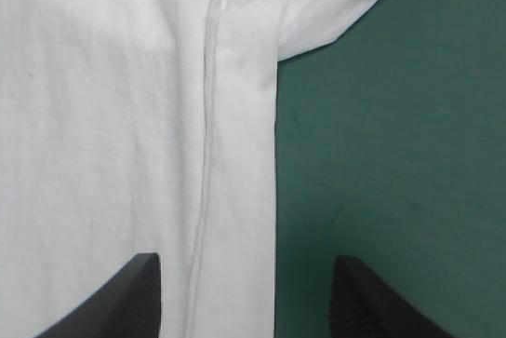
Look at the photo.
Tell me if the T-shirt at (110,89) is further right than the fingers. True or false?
False.
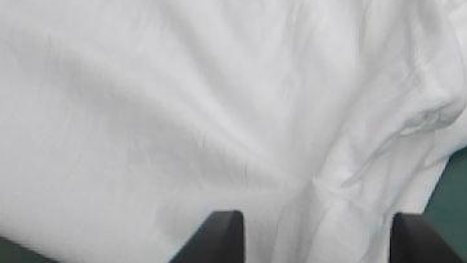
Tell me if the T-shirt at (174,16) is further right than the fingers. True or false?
False.
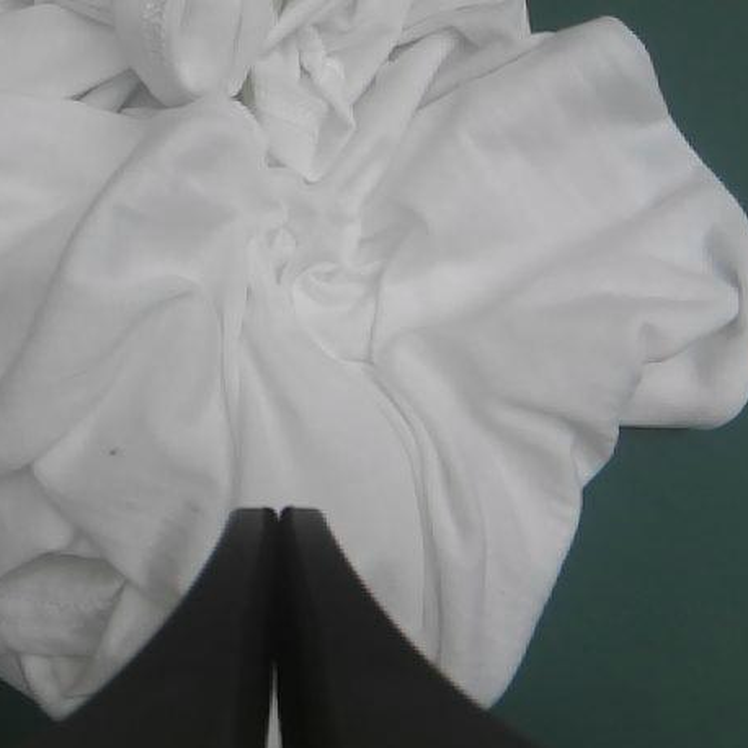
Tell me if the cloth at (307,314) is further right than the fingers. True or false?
True.
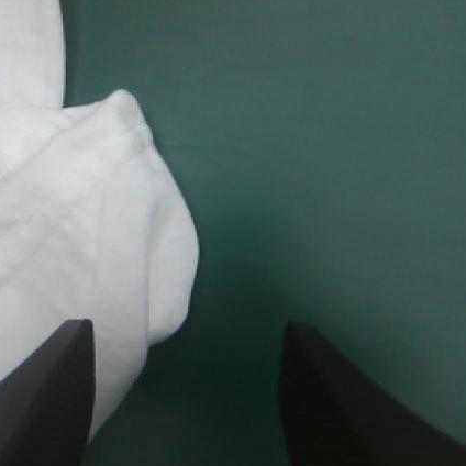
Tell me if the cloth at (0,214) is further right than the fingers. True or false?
False.
